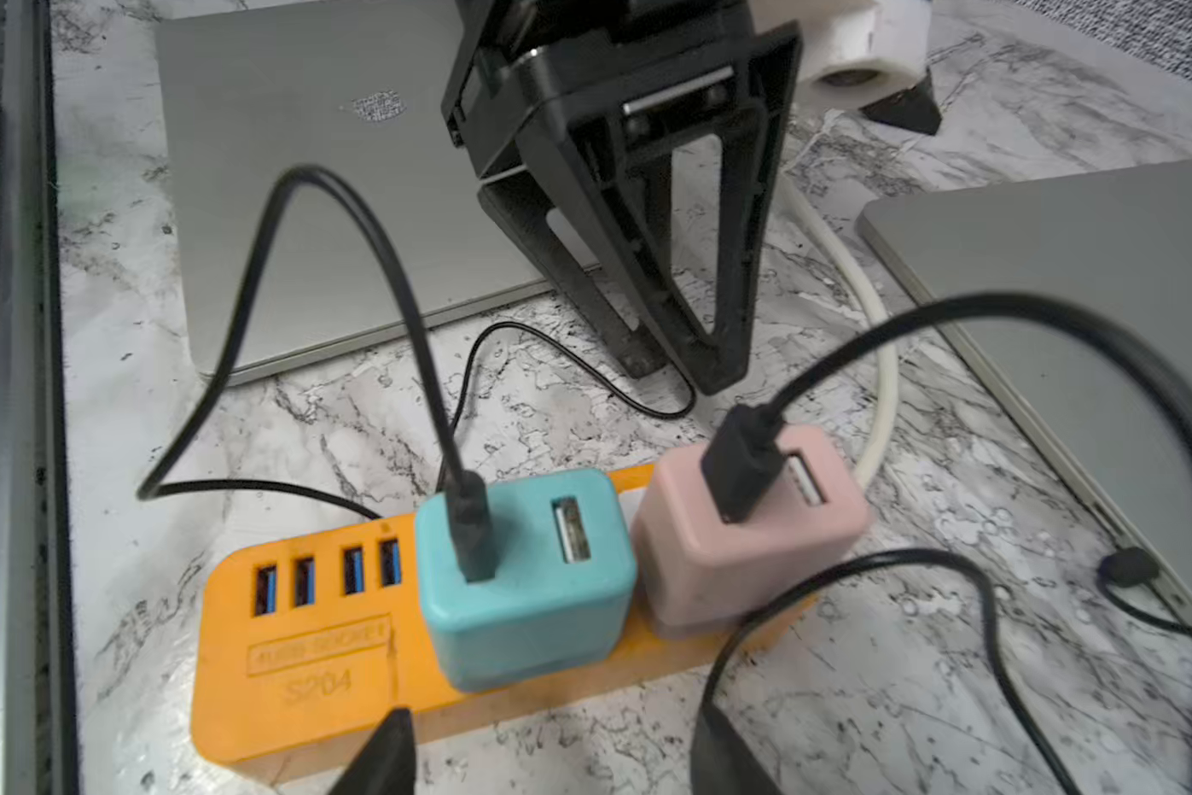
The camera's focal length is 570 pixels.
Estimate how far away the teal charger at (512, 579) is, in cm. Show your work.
Actual size ≈ 4.0 cm
Edges: (420, 603), (631, 549)
Apparent size = √((631 − 420)² + (603 − 549)²) = 218 px
Distance from the camera = focal length × actual size ÷ apparent size = 570 × 4.0 ÷ 218 = 10.5 cm
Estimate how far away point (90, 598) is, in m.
0.174
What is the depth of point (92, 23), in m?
0.396
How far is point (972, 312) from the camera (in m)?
0.071
